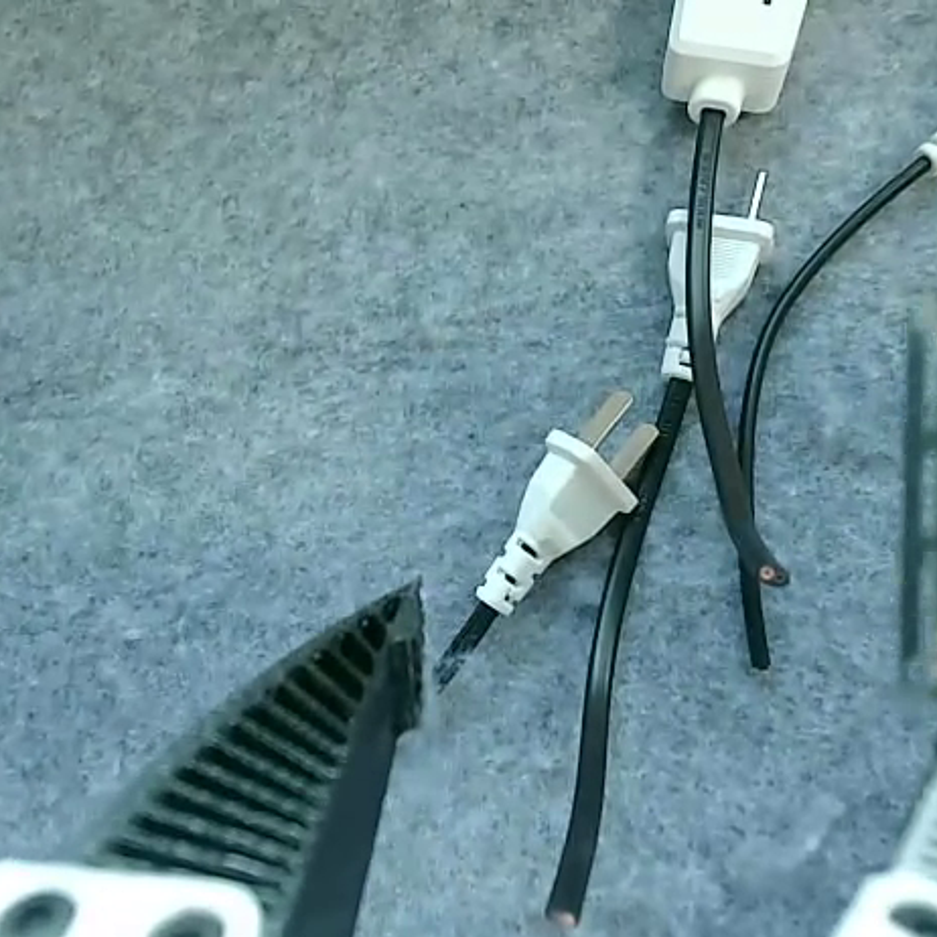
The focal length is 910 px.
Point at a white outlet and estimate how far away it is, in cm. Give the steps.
Pixel: (733, 41)
Edge pixels: (667, 39), (792, 59)
Size in the image = √((792 - 667)² + (59 - 39)²) = 127 px
Physical size ≈ 3.3 cm
Distance = focal length × physical size / size in the image = 910 × 3.3 / 127 = 23.6 cm
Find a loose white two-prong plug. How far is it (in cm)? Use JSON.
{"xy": [574, 493], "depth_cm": 21.6}
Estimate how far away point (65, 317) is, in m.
0.275
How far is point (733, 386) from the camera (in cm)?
23.5
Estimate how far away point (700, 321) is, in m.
0.225
